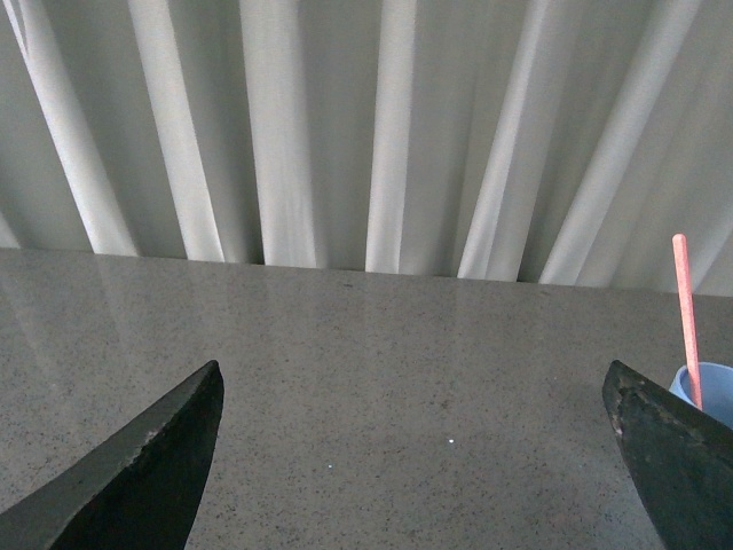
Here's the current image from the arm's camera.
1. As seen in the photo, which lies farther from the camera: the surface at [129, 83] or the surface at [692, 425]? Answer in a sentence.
From the camera's viewpoint, the farther of the surface at [129, 83] and the surface at [692, 425] is the surface at [129, 83].
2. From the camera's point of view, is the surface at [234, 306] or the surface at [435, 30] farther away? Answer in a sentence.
Between the surface at [435, 30] and the surface at [234, 306], the one lying at greater depth is the surface at [234, 306].
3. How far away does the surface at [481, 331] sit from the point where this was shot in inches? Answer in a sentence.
From where the picture was taken, the surface at [481, 331] is about 22.2 in away.
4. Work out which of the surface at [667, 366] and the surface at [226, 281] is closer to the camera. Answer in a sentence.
Between the surface at [667, 366] and the surface at [226, 281], the lens is nearest to the surface at [667, 366].
